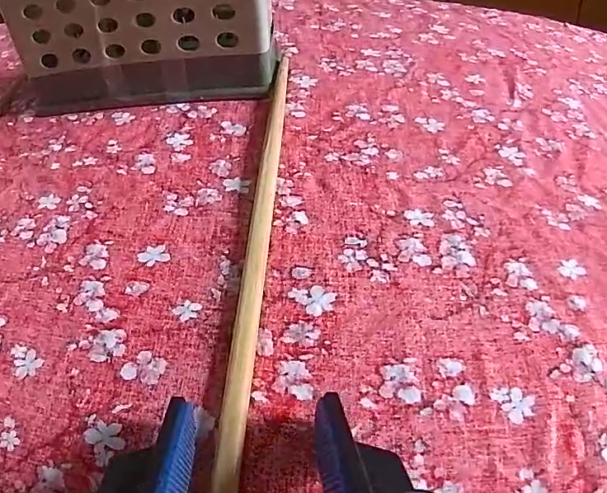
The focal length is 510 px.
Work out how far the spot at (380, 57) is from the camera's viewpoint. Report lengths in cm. I'd say 26.8 cm.
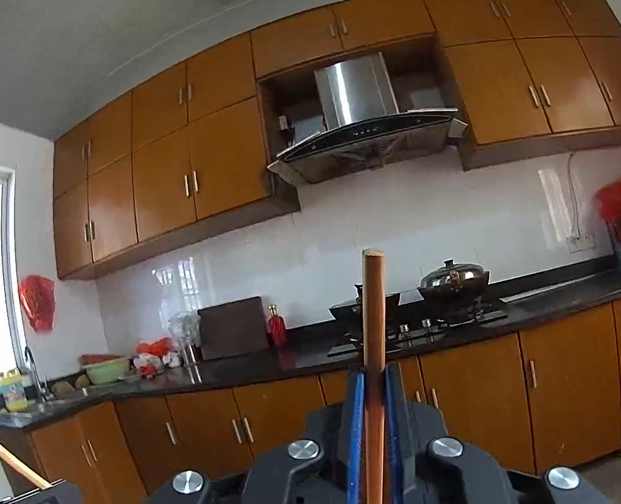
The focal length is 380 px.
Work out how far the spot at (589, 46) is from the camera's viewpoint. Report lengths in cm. I'd say 131.0 cm.
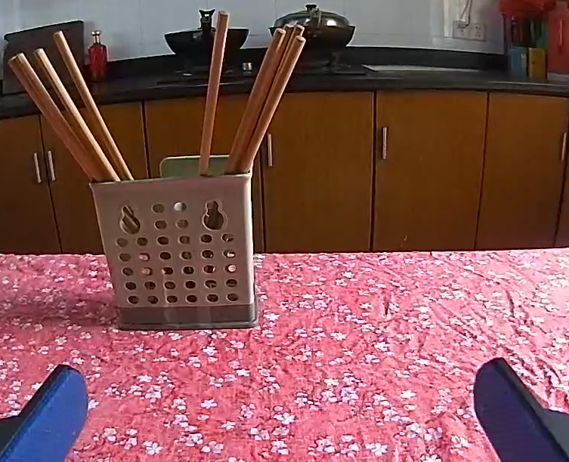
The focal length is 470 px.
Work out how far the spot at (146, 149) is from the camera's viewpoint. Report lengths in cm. I'd say 148.8 cm.
